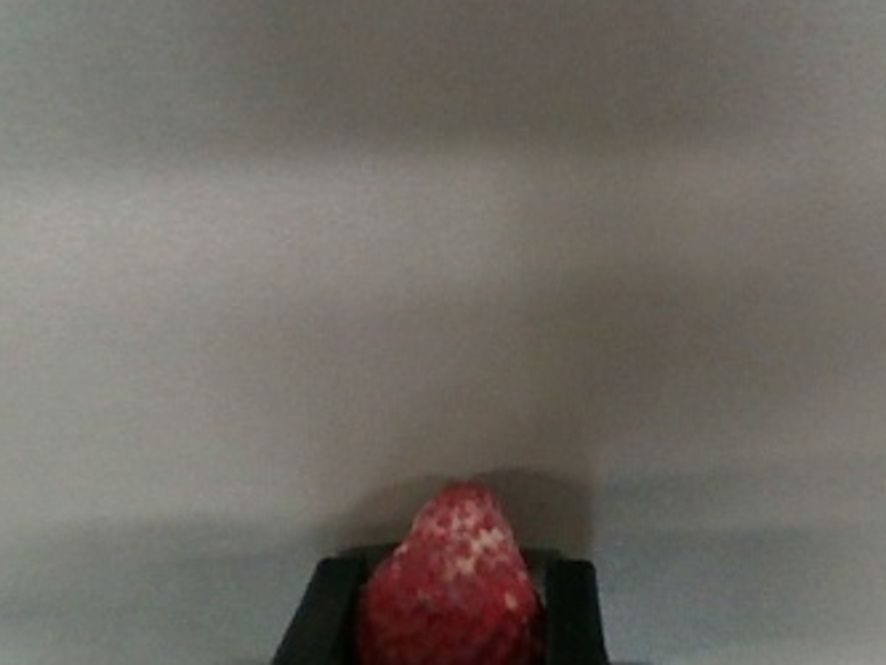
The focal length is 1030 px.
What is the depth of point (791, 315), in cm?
14.1
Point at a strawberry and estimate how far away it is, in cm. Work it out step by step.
Position in the image: (450, 615)
Edges: (355, 629), (544, 629)
Apparent span = 544 - 355 = 189 px
Actual span: about 2.5 cm
Depth = focal length * actual span / apparent span = 1030 * 2.5 / 189 = 13.6 cm
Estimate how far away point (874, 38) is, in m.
0.129
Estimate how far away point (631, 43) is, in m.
0.128
